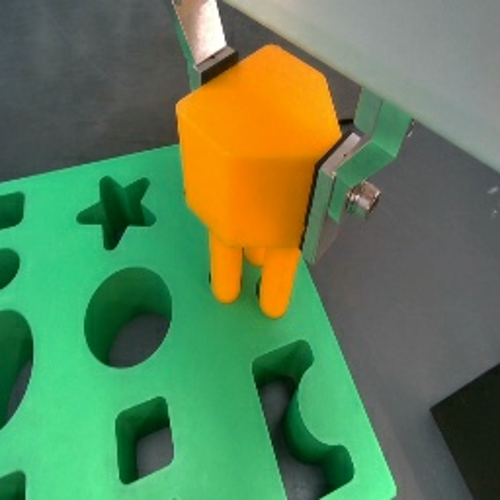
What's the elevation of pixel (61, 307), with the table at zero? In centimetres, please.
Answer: about 4.5 cm
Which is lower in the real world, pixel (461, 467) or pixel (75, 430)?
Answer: pixel (461, 467)
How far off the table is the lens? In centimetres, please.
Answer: about 22.2 cm
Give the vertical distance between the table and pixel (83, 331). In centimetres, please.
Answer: about 4.5 cm
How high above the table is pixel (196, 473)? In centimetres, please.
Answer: about 4.7 cm
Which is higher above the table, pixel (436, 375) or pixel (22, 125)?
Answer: pixel (22, 125)
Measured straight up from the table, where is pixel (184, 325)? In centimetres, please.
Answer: about 4.6 cm
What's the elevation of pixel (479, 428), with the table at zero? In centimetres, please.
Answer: about 3.4 cm
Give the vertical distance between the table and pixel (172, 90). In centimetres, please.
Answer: about 3.3 cm
